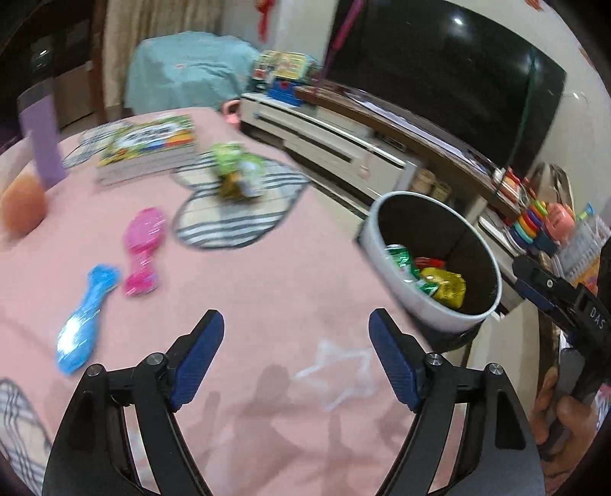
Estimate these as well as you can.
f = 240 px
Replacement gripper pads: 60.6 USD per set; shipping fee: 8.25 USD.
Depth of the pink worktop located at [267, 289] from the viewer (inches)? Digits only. 7.7
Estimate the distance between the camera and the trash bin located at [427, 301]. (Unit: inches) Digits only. 7.1
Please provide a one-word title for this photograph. Tabletop
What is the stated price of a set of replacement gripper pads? A set of replacement gripper pads costs 60.6 USD.
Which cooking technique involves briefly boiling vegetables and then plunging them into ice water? Blanching
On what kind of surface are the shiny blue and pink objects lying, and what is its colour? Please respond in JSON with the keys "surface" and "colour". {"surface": "table", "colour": "pink"}
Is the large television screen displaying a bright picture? No, the television screen is dark.
